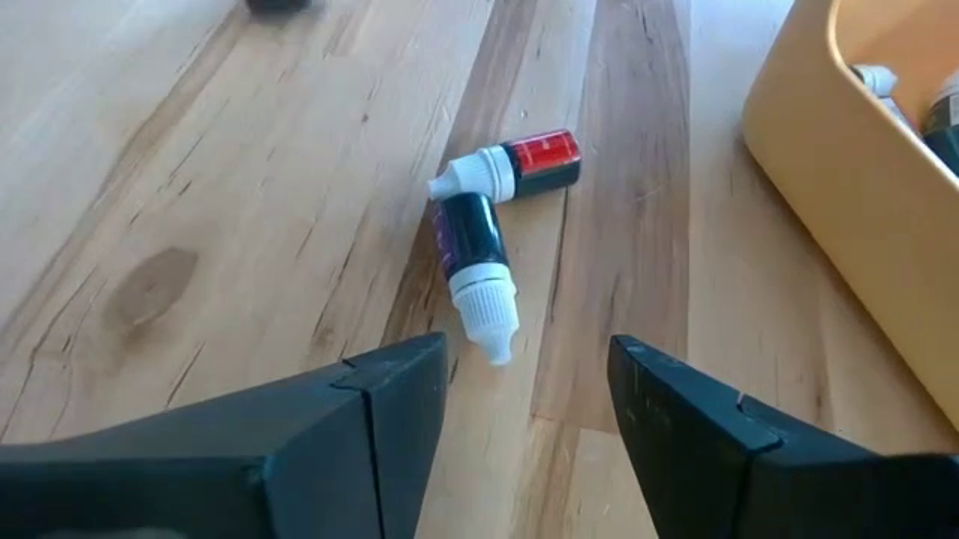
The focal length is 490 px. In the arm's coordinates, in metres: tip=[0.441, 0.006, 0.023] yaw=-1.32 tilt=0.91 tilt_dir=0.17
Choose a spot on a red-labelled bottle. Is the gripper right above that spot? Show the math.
Red-labelled bottle: at (525, 166)
Going straight down, the gripper lands at: (517, 391)
Gap right in the picture ~ 0.001 m
Gap up in the picture ~ 0.065 m
Picture right, in the arm's axes = (cos(yaw), sin(yaw)) = (cos(-1.32), sin(-1.32)) = (0.248, -0.969)
Picture up, in the arm's axes = (-sin(yaw), cos(yaw)) = (0.969, 0.248)
Move = gap right * picture right + gap up * picture up = 0.001 * (0.248, -0.969) + 0.065 * (0.969, 0.248) = (0.063, 0.015) m
Target = tip + move = (0.441, 0.006) + (0.063, 0.015) = (0.504, 0.021) m
Distance to move = sqrt(0.063**2 + 0.015**2) = 0.065 m
Lined up (within 0.02 m)? 0.065 >= 0.02, so no
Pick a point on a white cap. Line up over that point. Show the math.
White cap: at (481, 283)
Going straight down, the gripper lands at: (517, 391)
Gap right in the picture ~ -0.012 m
Gap up in the picture ~ 0.024 m
Picture right, in the arm's axes = (cos(yaw), sin(yaw)) = (cos(-1.32), sin(-1.32)) = (0.248, -0.969)
Picture up, in the arm's axes = (-sin(yaw), cos(yaw)) = (0.969, 0.248)
Move = gap right * picture right + gap up * picture up = -0.012 * (0.248, -0.969) + 0.024 * (0.969, 0.248) = (0.020, 0.018) m
Target = tip + move = (0.441, 0.006) + (0.020, 0.018) = (0.461, 0.024) m
Distance to move = sqrt(0.020**2 + 0.018**2) = 0.027 m
Lined up already (within 0.02 m)? 0.027 >= 0.02, so no
